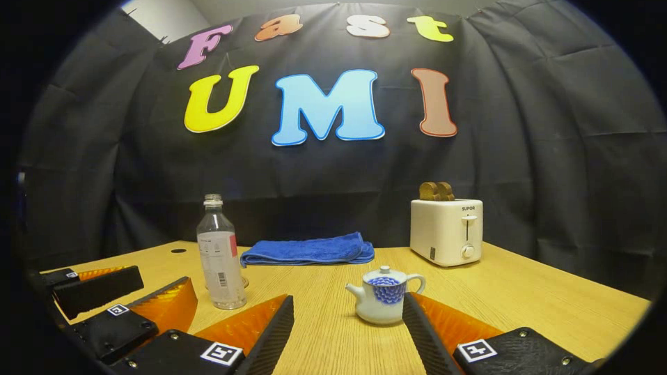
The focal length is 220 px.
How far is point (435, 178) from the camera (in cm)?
66.6
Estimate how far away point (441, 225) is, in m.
0.448
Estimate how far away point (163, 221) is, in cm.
62.7
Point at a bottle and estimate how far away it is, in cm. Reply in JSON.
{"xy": [216, 235], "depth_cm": 27.0}
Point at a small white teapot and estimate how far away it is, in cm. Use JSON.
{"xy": [380, 295], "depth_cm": 24.6}
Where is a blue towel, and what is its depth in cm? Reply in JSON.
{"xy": [340, 249], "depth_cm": 55.6}
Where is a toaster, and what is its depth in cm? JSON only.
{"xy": [445, 222], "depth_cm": 43.9}
